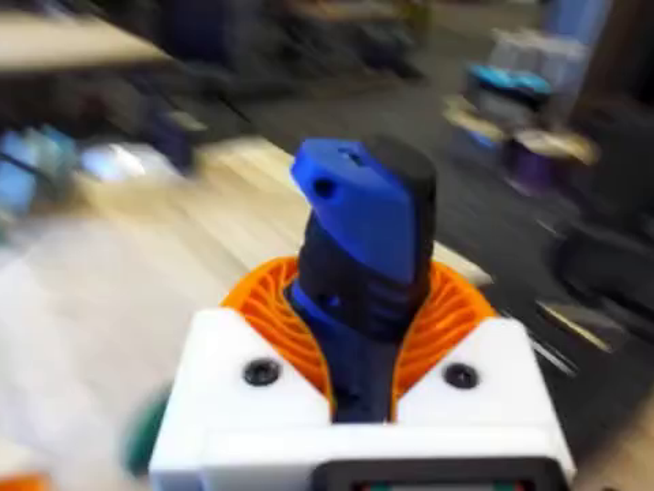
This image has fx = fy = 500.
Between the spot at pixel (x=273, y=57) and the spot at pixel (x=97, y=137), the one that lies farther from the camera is the spot at pixel (x=273, y=57).
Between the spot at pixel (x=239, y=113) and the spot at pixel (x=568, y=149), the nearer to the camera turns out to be the spot at pixel (x=568, y=149).
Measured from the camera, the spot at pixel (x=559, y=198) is 2.96 m away.
